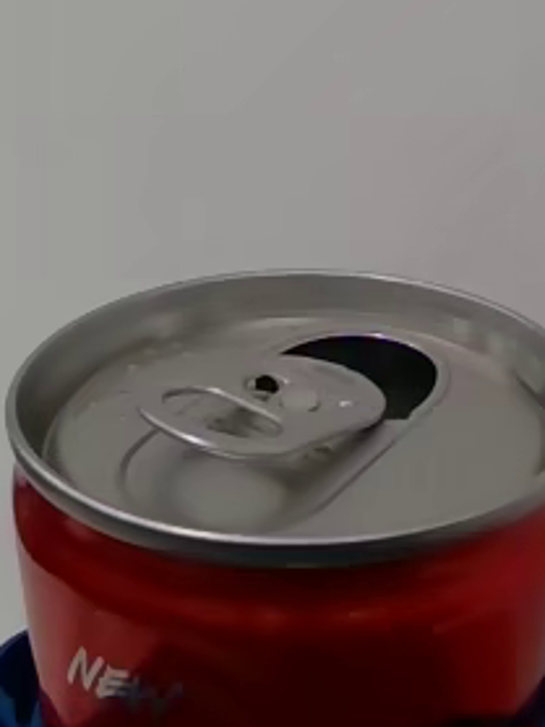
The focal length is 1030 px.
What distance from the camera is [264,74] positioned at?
224 millimetres

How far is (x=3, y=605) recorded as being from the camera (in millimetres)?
426

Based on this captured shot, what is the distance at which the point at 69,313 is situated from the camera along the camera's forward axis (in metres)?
0.313

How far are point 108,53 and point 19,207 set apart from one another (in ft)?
0.235

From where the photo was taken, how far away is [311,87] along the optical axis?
21.6 centimetres

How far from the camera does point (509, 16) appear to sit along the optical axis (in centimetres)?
18.0

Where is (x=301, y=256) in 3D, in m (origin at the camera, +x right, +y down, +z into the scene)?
(0.007, -0.025, 0.238)

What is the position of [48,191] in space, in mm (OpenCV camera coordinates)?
(-65, -50, 296)

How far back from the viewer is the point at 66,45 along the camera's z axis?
0.872 feet

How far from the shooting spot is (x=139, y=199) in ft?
0.884

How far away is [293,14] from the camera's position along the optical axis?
21.2cm

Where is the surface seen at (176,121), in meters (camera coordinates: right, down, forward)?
(-0.024, -0.060, 0.249)

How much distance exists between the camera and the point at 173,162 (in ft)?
0.837
